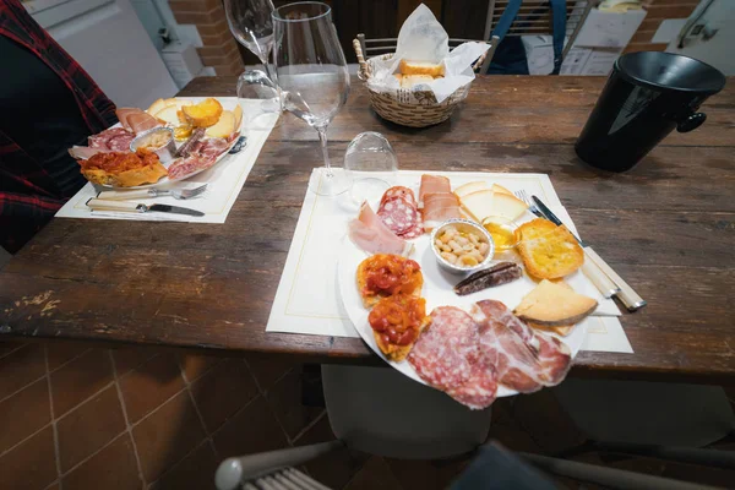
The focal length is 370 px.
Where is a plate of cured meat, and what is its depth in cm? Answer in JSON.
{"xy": [466, 289], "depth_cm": 46.1}
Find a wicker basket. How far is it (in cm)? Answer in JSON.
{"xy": [406, 99], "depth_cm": 67.1}
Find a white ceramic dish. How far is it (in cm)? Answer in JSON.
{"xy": [437, 295], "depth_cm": 46.7}
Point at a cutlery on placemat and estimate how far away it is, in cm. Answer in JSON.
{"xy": [139, 207], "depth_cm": 59.6}
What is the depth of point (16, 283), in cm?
51.0
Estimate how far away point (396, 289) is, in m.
0.452
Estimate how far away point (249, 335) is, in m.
0.455
